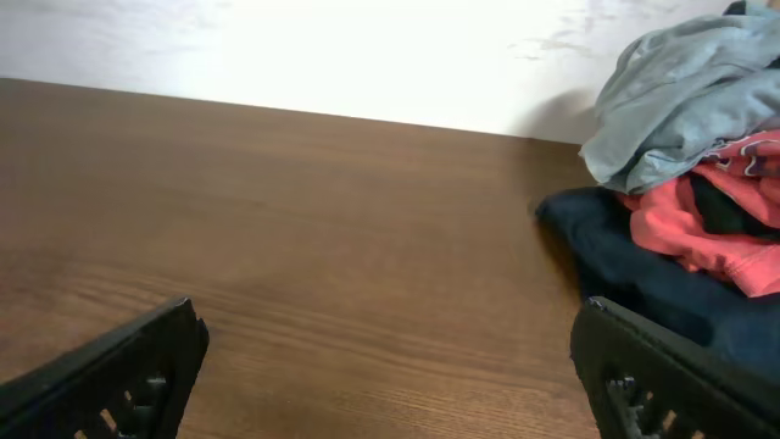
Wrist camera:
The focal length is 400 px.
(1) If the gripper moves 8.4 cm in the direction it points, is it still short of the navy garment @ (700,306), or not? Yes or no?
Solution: Yes
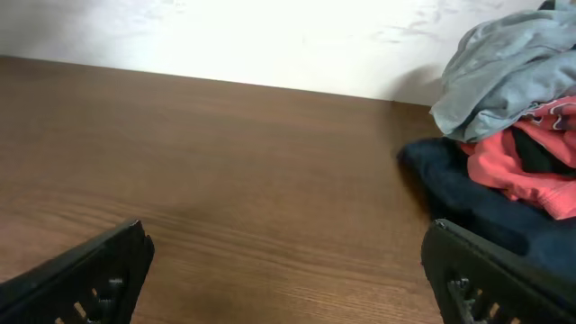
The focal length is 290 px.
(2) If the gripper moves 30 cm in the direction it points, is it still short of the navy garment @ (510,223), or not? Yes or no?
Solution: No
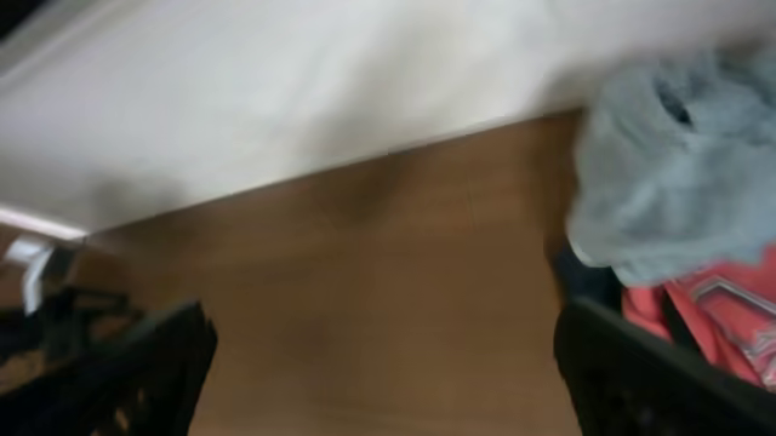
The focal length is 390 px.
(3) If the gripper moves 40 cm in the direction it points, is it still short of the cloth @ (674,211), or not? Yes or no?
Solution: No
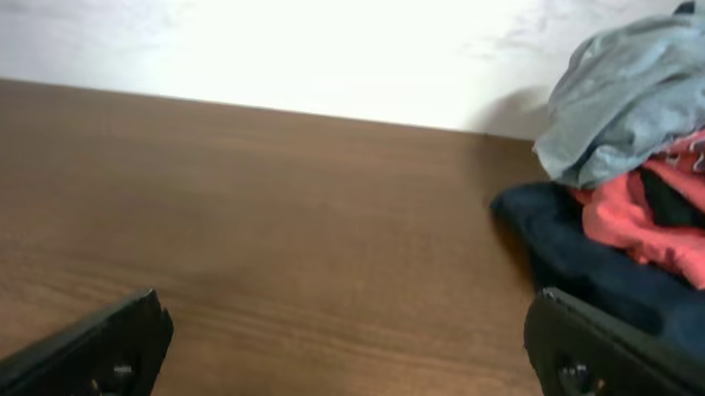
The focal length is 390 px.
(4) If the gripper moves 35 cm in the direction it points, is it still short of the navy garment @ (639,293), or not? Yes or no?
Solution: No
